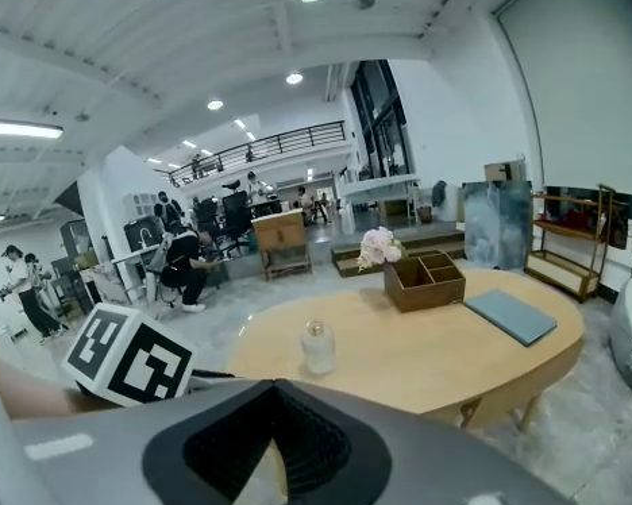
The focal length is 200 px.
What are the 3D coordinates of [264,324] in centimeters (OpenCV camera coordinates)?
(-15.3, 21.8, 57.4)

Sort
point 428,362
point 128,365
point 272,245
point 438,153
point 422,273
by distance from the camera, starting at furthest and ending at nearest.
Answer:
point 438,153 > point 272,245 > point 422,273 > point 428,362 > point 128,365

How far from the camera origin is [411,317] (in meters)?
0.50

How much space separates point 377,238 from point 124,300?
3.93 m

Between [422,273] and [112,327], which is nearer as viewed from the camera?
[112,327]

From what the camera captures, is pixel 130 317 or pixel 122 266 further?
pixel 122 266

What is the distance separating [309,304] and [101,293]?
11.946 feet

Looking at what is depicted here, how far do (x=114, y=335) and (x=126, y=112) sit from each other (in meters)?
3.54

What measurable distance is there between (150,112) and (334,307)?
3.38m

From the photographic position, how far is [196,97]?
6.932 ft

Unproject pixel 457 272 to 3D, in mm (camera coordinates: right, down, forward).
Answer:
(404, 45, 545)

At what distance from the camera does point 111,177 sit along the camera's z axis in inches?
96.46

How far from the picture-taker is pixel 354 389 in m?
0.32

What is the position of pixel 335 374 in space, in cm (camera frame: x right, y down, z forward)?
(4.6, 23.4, 35.7)

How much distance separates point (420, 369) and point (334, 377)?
0.544ft

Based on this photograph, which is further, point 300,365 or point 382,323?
point 382,323

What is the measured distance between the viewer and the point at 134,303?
2439 mm

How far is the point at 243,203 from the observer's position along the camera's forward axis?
317.5cm

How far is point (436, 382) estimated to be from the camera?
0.30 meters

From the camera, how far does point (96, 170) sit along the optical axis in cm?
211.2

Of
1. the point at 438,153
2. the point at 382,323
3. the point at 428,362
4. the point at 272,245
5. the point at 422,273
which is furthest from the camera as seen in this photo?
the point at 438,153

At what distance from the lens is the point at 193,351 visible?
0.14m

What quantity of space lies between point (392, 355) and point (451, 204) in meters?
2.73
